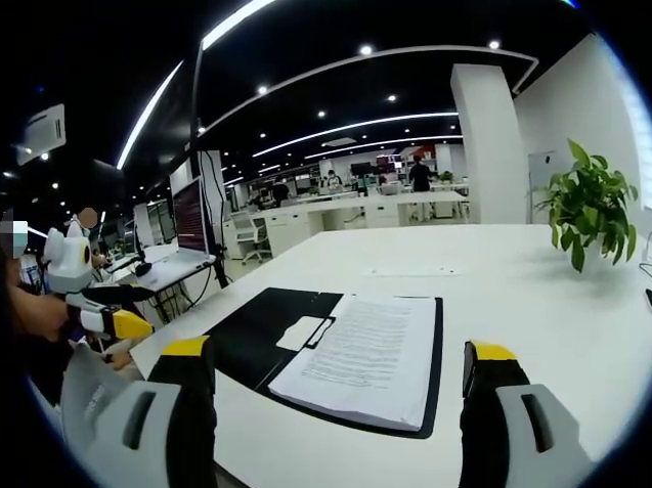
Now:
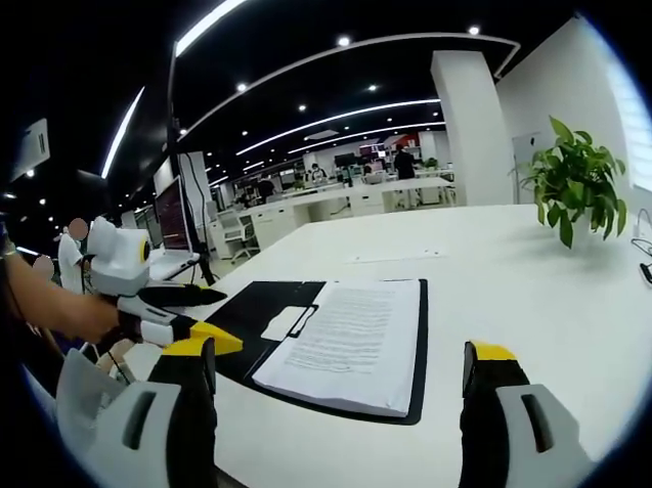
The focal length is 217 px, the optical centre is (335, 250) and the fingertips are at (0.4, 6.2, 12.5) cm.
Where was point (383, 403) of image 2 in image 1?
[398, 417]
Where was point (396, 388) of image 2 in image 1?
[411, 403]
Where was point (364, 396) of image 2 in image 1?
[380, 410]
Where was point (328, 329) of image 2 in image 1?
[345, 343]
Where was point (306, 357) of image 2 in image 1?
[323, 369]
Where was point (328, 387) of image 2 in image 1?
[345, 400]
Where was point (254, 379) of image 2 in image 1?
[270, 388]
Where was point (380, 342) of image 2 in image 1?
[396, 358]
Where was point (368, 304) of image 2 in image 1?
[385, 319]
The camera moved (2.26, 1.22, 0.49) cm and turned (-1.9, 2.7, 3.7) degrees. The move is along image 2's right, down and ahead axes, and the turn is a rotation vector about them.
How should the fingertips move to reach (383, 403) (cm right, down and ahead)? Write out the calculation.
Same point in image 1: (398, 417)
Lens distortion: too large to triangulate
Depth by eye ≈ 18.9 cm
Right of the camera ≈ 5.3 cm
Down from the camera ≈ 16.7 cm
From the fingertips = (right, down, depth) - fingertips = (5.3, 16.7, 18.9) - (0.4, 6.2, 12.5) = (4.9, 10.5, 6.4) cm
Between the fingers? no
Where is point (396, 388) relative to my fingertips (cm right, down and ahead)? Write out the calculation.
Same point in image 1: (411, 403)
Lens distortion: too large to triangulate
Depth by eye ≈ 20.6 cm
Right of the camera ≈ 7.1 cm
Down from the camera ≈ 15.9 cm
From the fingertips = (right, down, depth) - fingertips = (7.1, 15.9, 20.6) - (0.4, 6.2, 12.5) = (6.7, 9.7, 8.1) cm
Between the fingers? no
